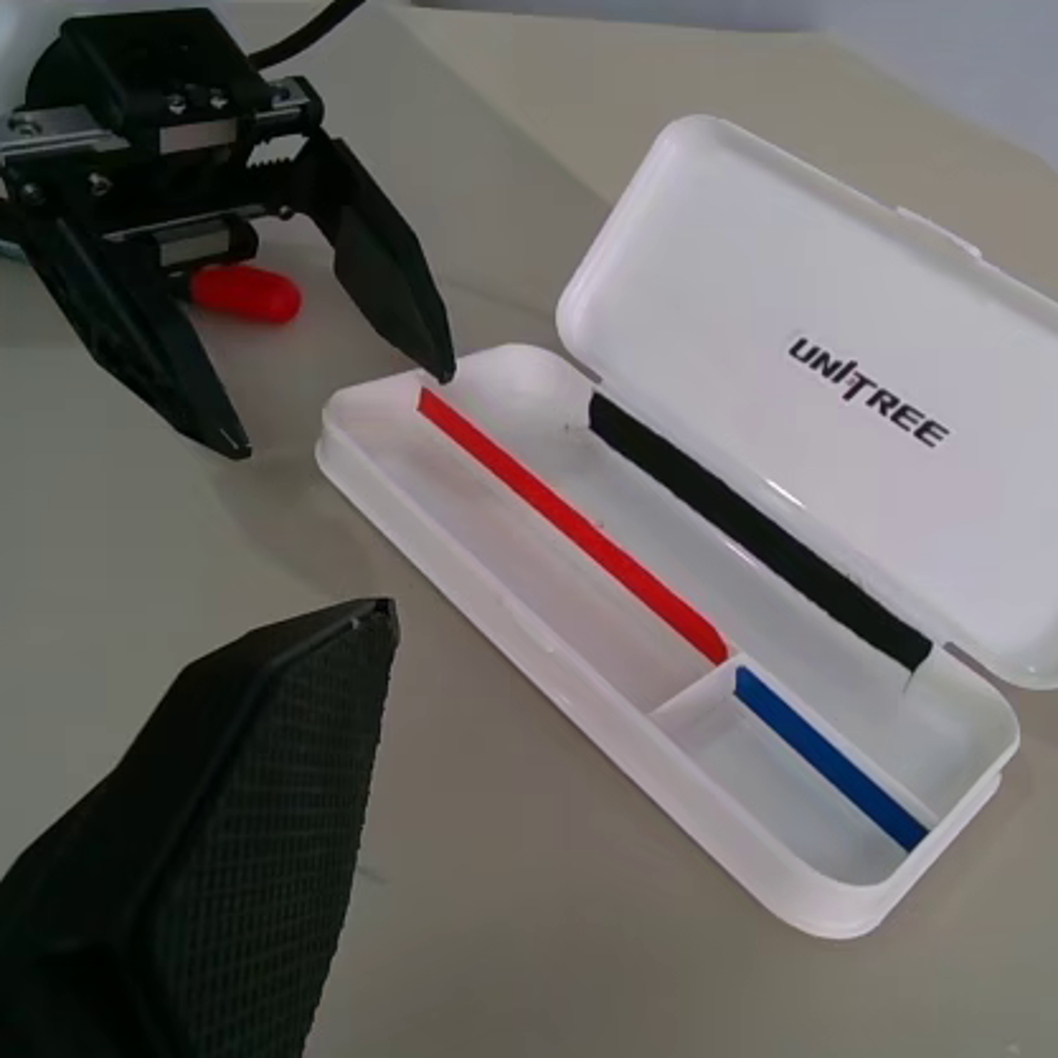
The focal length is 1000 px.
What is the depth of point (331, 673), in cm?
8.3
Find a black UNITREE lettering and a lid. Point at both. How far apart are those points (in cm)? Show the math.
Black UNITREE lettering: pixel (914, 422), depth ~ 25.7 cm
Lid: pixel (983, 455), depth ~ 24.7 cm
Gap in the image plane ~ 1.7 cm
Depth gap = 25.7 - 24.7 = 1.0 cm
Straight-line distance = sqrt(gap in the image plane**2 + depth gap**2) = sqrt(1.7**2 + 1.0**2) = 2.0 cm
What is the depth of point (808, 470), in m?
0.272
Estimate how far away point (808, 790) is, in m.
0.236
